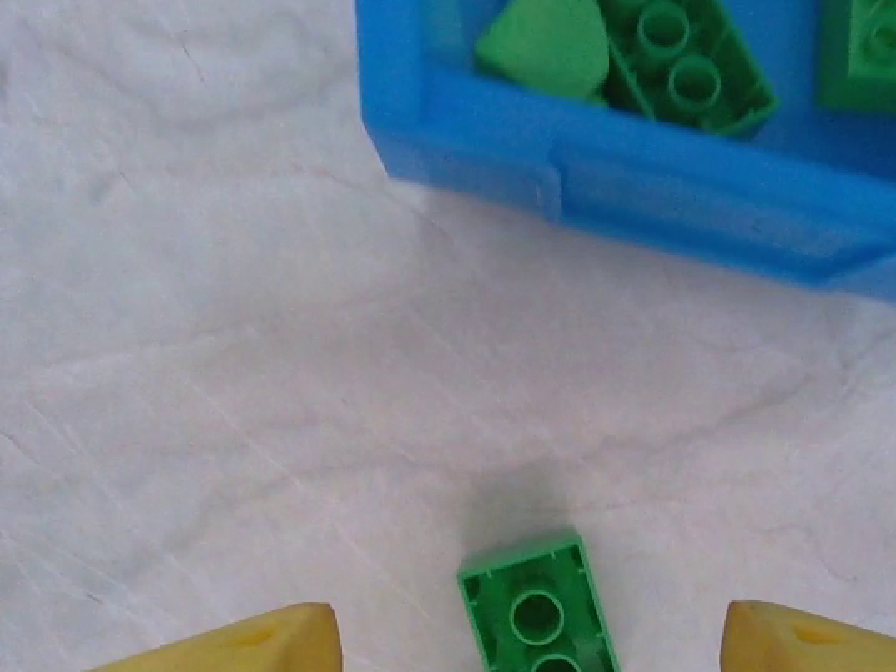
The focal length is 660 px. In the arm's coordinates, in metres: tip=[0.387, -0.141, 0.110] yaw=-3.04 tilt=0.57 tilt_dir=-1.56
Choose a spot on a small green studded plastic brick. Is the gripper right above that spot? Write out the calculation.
Small green studded plastic brick: at (546, 647)
Where the gripper would land: (511, 564)
Gap right in the picture ≈ 0.008 m
Gap up in the picture ≈ -0.020 m
Picture right, in the arm's axes = (cos(yaw), sin(yaw)) = (cos(-3.04), sin(-3.04)) = (-0.995, -0.101)
Picture up, in the arm's axes = (-sin(yaw), cos(yaw)) = (0.101, -0.995)
Move = gap right · picture right + gap up · picture up = 0.008 · (-0.995, -0.101) + (-0.020) · (0.101, -0.995) = (-0.010, 0.019) m
New position = tip + move = (0.387, -0.141) + (-0.010, 0.019) = (0.377, -0.122) m
Length of the move = √((-0.010)² + 0.019²) = 0.021 m
Lined up (within 0.02 m)? 0.021 ≥ 0.02, so no
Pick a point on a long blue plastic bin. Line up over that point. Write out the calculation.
Long blue plastic bin: at (718, 214)
Where the gripper would land: (511, 564)
Gap right in the picture ≈ 0.044 m
Gap up in the picture ≈ 0.078 m
Picture right, in the arm's axes = (cos(yaw), sin(yaw)) = (cos(-3.04), sin(-3.04)) = (-0.995, -0.101)
Picture up, in the arm's axes = (-sin(yaw), cos(yaw)) = (0.101, -0.995)
Move = gap right · picture right + gap up · picture up = 0.044 · (-0.995, -0.101) + 0.078 · (0.101, -0.995) = (-0.036, -0.082) m
New position = tip + move = (0.387, -0.141) + (-0.036, -0.082) = (0.351, -0.223) m
Length of the move = √((-0.036)² + (-0.082)²) = 0.090 m
Lined up already (within 0.02 m)? 0.090 ≥ 0.02, so no
